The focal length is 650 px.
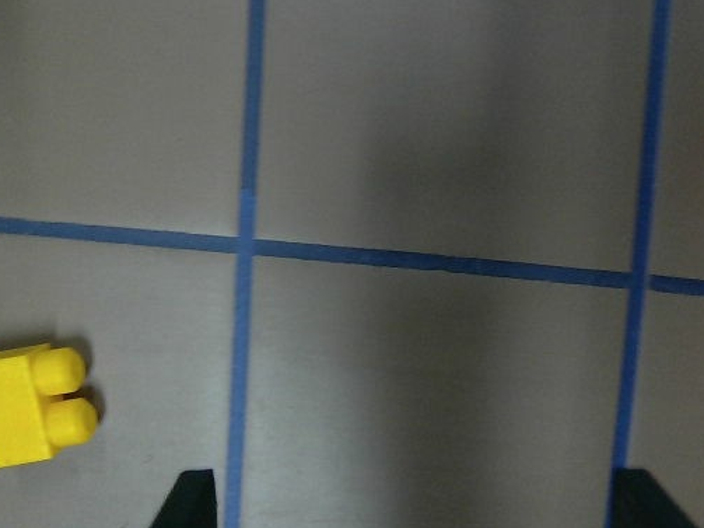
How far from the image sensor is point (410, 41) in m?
0.363

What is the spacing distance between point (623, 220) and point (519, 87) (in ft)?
0.324

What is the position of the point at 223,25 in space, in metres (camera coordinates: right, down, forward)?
(-0.072, -0.134, 0.363)

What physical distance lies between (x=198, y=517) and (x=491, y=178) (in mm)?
284

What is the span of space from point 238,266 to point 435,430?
154 mm

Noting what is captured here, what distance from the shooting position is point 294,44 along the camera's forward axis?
0.363 meters

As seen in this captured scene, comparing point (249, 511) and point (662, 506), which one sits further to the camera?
point (249, 511)

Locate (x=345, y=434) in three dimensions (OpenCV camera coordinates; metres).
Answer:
(-0.004, 0.103, 0.397)

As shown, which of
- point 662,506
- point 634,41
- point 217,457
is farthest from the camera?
point 217,457

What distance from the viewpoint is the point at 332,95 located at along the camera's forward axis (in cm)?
36.7

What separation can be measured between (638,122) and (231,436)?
30.2 cm

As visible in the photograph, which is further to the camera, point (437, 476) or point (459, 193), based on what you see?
point (437, 476)

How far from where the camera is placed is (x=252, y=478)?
40.1cm

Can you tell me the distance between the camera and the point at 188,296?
38.5cm

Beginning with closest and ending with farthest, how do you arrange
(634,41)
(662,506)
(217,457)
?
1. (662,506)
2. (634,41)
3. (217,457)

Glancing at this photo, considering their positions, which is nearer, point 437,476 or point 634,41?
point 634,41

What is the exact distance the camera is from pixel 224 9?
14.23 inches

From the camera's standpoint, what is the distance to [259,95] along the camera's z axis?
1.205 ft

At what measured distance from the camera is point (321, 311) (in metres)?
0.386

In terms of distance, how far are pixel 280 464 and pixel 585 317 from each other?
8.03 inches

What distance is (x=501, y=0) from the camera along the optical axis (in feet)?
1.179

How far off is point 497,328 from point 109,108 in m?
0.258

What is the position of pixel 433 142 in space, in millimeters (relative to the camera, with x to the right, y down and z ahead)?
(47, -70, 371)
